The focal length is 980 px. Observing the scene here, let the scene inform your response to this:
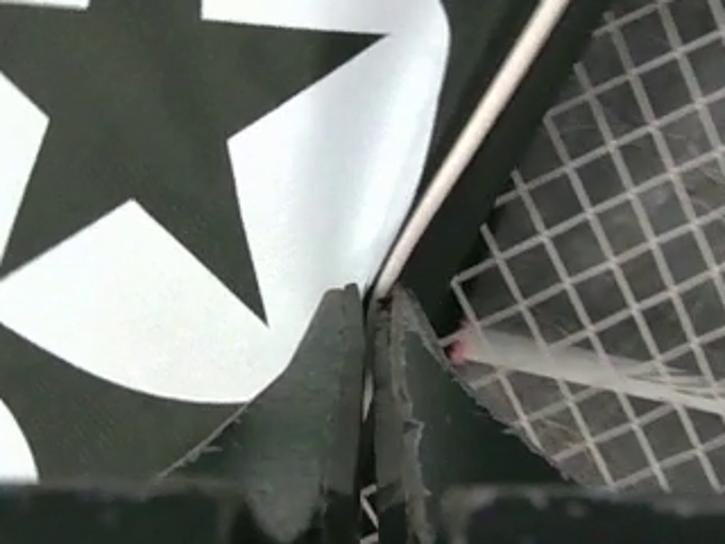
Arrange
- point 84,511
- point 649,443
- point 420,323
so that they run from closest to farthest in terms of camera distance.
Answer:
point 84,511
point 420,323
point 649,443

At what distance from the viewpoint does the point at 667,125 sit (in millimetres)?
188

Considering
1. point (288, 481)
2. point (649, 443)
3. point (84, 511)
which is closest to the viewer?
point (84, 511)

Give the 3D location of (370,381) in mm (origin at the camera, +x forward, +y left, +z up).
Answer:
(108, -1, -12)

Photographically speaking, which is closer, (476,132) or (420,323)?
(420,323)

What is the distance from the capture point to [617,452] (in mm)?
204

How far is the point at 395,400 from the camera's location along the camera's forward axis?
0.327ft

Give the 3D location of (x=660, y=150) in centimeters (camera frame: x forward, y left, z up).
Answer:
(18.9, -5.8, 2.4)

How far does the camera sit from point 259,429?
0.093 metres

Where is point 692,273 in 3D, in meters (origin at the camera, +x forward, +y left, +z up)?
(0.193, -0.065, 0.000)

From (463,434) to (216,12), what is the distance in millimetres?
98

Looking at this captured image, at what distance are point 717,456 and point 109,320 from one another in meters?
0.122

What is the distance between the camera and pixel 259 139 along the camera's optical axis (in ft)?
0.538

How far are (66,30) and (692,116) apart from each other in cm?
11.7

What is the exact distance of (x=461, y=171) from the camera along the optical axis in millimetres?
154

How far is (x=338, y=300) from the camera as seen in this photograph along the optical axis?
0.448 ft

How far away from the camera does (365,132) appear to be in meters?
0.159

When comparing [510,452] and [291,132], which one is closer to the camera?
[510,452]

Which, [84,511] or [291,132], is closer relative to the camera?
[84,511]

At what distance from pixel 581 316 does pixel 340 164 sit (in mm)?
67

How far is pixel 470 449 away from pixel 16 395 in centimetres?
12.0

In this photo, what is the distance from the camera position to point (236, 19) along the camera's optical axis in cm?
16.2

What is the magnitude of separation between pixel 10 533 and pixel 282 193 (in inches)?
5.19
